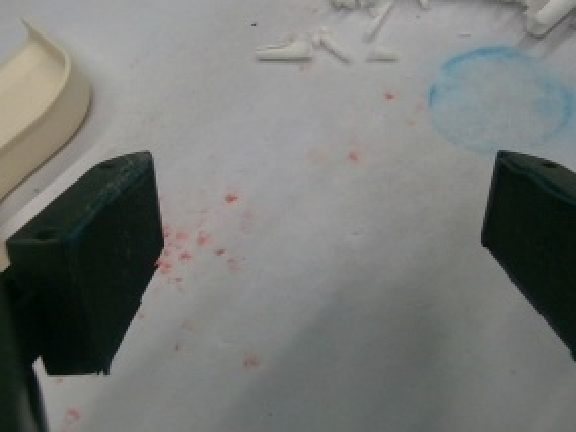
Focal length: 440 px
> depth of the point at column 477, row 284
12.0cm
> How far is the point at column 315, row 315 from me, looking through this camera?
12.9cm
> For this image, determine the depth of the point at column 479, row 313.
11.7cm
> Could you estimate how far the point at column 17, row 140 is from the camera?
18.3cm
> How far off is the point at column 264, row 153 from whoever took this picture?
16.6cm
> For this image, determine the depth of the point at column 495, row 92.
14.9cm
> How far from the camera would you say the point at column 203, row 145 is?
17.7cm
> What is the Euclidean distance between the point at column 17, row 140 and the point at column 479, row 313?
18.5cm
